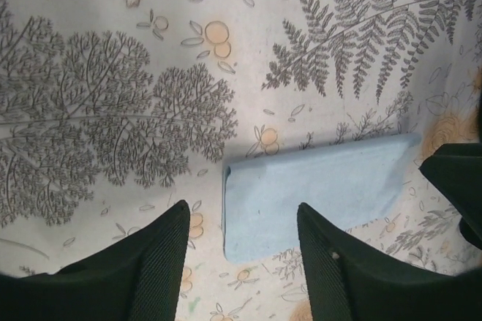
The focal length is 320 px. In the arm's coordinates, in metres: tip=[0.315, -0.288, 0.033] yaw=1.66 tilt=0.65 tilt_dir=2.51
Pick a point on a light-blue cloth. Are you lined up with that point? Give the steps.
Light-blue cloth: at (343, 177)
Where the gripper would land if it went straight down: (223, 185)
Gap right in the image ≈ 0.080 m
Gap up in the image ≈ -0.010 m, after correcting for the viewing angle (in raw pixels, the point is above the landing spot)
Image right, in the arm's axes = (cos(yaw), sin(yaw)) = (cos(1.66), sin(1.66)) = (-0.089, 0.996)
Image up, in the arm's axes = (-sin(yaw), cos(yaw)) = (-0.996, -0.089)
Move = gap right × image right + gap up × image up = 0.080 × (-0.089, 0.996) + (-0.010) × (-0.996, -0.089) = (0.003, 0.081) m
Goal = tip + move = (0.315, -0.288) + (0.003, 0.081) = (0.318, -0.207) m
Length of the move = √(0.003² + 0.081²) = 0.081 m
Lined up (within 0.02 m)? 0.081 ≥ 0.02, so no
